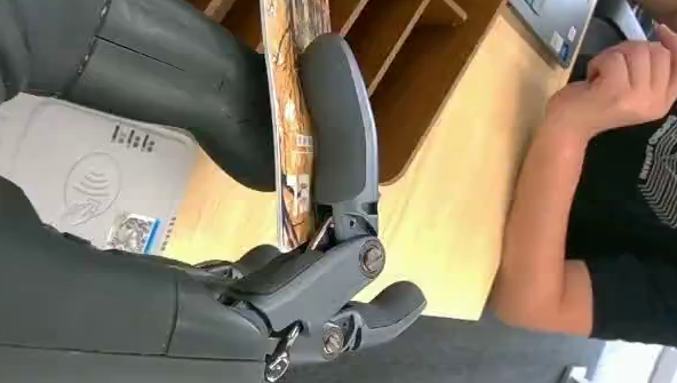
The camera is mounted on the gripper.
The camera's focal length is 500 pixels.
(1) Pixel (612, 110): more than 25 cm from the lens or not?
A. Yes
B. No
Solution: A
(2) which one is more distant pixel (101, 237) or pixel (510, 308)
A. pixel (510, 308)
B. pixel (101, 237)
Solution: A
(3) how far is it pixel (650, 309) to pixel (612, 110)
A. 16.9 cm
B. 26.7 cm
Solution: B
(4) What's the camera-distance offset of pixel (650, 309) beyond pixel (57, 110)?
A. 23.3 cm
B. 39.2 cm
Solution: B
